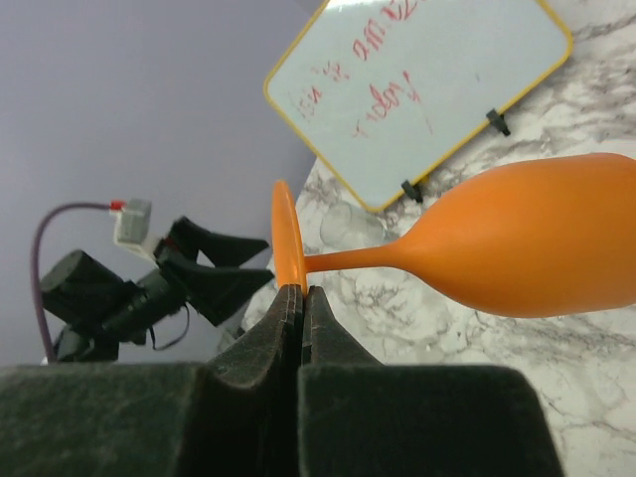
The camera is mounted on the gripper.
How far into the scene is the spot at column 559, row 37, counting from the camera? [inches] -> It's 18.3 inches away.
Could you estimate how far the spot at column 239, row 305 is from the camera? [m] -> I'd say 0.447 meters.
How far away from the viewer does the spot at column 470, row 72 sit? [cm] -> 51.3 centimeters, roughly.
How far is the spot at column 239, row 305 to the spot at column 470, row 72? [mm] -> Around 422 millimeters.
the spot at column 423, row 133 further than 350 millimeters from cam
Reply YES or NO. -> YES.
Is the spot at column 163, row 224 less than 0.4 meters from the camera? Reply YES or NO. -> NO.
